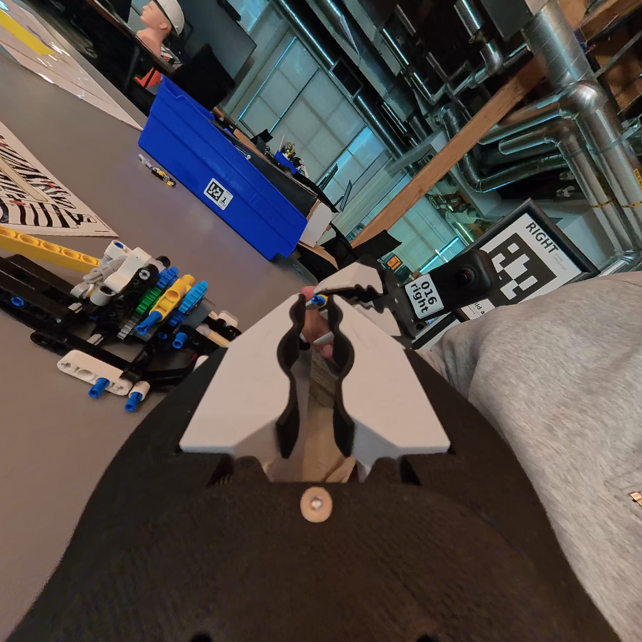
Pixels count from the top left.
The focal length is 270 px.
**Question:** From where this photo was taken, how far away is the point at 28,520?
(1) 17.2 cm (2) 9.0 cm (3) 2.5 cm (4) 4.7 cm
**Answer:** 2

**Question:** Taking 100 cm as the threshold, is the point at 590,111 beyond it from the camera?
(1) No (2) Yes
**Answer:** 2

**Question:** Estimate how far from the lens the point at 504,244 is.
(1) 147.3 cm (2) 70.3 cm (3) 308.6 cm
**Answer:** 2

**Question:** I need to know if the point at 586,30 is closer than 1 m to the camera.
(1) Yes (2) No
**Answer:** 2

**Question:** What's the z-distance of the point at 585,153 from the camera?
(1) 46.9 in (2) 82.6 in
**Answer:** 2

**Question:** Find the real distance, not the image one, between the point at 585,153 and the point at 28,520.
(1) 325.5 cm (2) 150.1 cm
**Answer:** 1

